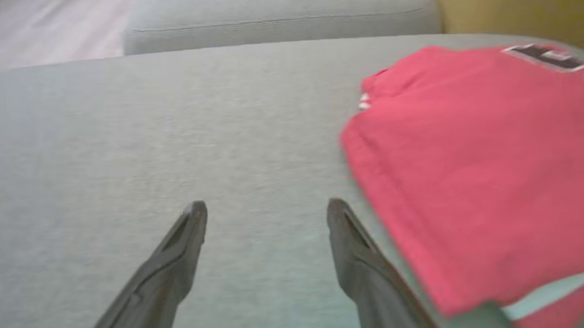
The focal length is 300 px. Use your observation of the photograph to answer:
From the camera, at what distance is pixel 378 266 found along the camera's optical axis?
0.079 m

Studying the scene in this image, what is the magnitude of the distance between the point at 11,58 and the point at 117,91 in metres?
1.420

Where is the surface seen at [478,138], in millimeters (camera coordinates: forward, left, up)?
(164, -95, 13)

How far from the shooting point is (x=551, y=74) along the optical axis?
0.596ft

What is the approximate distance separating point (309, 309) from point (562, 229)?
0.118 m

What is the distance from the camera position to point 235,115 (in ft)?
0.817

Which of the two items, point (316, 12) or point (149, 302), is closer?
point (149, 302)

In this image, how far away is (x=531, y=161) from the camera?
0.155m

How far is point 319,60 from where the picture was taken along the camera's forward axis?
1.037 feet

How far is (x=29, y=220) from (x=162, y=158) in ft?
0.322

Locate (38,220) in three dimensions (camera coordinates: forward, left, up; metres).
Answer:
(0.183, 0.172, -0.038)

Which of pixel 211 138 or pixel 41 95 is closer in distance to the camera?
pixel 211 138

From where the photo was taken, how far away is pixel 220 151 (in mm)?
220

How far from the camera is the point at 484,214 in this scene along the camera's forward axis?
0.149 meters

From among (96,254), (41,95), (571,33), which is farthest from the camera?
(571,33)

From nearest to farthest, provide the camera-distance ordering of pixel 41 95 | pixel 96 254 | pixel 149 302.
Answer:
pixel 149 302
pixel 96 254
pixel 41 95

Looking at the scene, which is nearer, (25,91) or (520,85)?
(520,85)

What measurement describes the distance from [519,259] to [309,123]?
0.505ft

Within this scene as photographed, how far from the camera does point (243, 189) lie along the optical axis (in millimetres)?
197

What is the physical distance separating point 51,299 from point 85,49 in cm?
136.3

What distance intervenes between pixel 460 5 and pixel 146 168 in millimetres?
522

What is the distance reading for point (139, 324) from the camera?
5.9 centimetres

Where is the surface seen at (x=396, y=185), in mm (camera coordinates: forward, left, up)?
(177, -59, -13)
